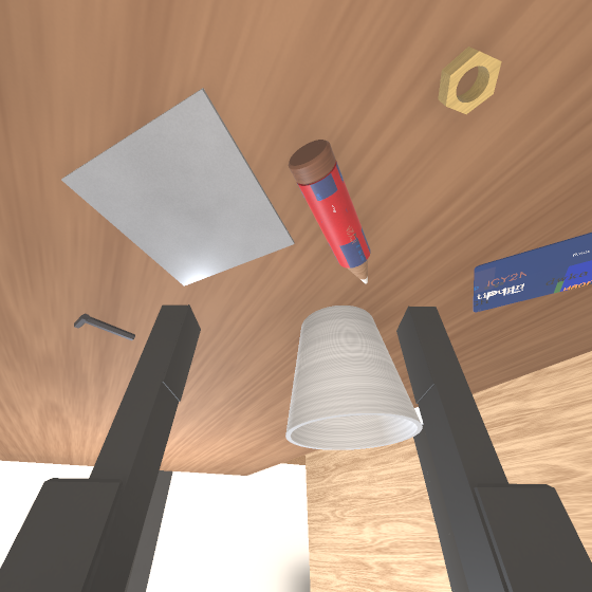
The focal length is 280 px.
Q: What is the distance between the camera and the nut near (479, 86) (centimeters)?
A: About 10.1 centimeters
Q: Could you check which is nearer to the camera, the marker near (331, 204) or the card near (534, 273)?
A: The marker
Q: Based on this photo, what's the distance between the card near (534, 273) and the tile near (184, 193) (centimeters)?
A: About 21.7 centimeters
